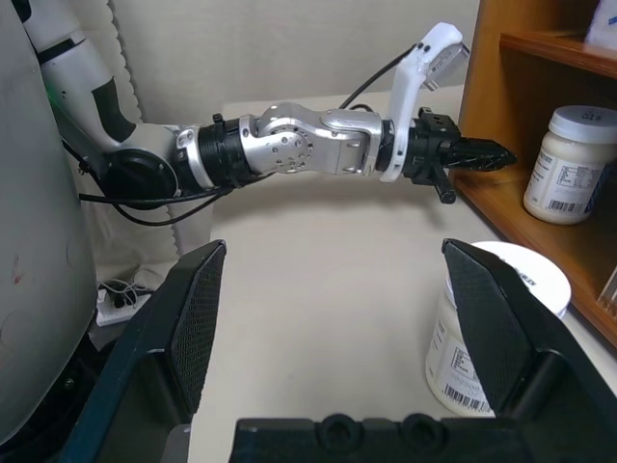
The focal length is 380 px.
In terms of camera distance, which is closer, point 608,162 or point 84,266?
point 608,162

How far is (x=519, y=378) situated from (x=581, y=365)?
0.42 inches

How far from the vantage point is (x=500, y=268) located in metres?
0.086

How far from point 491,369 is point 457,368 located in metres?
0.130

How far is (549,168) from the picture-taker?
301mm

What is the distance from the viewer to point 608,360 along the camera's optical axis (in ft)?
0.756

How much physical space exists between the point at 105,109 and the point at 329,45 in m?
0.722

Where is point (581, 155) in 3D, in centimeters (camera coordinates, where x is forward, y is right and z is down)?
(28.3, 21.1, -5.5)

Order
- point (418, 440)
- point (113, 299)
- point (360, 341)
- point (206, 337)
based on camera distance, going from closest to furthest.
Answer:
point (418, 440), point (206, 337), point (360, 341), point (113, 299)

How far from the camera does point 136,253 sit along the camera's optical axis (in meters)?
1.212

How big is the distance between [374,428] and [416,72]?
28.5cm

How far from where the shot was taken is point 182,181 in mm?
346

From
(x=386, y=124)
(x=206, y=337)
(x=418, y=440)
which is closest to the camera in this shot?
(x=418, y=440)

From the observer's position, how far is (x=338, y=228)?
37.1cm

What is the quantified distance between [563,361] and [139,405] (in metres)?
0.074

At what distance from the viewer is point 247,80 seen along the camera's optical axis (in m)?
0.942

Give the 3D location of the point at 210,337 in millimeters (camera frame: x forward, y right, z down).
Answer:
(91, -22, 26)

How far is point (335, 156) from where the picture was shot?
13.07 inches

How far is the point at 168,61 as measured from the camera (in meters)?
0.894

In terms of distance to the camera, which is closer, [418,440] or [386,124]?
[418,440]

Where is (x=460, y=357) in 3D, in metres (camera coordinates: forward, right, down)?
(0.192, 0.081, 0.066)

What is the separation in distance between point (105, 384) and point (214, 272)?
3.9cm

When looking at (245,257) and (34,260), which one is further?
(245,257)
